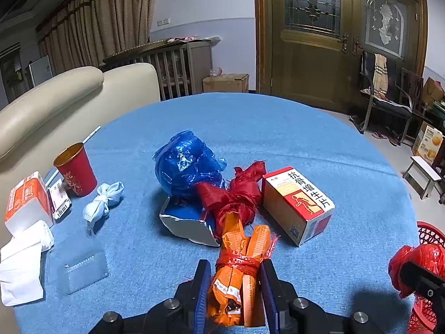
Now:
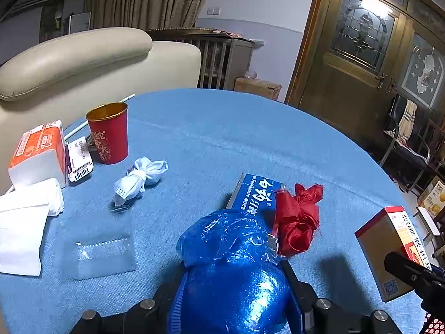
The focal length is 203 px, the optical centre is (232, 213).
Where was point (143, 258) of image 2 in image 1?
[112, 265]
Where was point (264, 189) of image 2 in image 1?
hidden
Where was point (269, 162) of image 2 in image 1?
[218, 154]
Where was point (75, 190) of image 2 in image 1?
[61, 225]
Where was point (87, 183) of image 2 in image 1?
[69, 217]
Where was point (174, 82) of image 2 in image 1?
[136, 103]
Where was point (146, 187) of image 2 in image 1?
[110, 207]
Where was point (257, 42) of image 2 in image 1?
[213, 39]
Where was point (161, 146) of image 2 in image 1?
[122, 168]
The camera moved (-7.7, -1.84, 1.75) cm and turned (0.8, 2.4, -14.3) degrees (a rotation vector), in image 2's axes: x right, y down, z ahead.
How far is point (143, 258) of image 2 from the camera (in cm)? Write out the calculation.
Match in image 1: (112, 265)
Lens distortion: too large to triangulate
Depth by eye ≈ 18.9 cm
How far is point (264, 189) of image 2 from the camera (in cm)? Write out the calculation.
Match in image 1: hidden, so can't triangulate
Depth by eye ≈ 22.9 cm
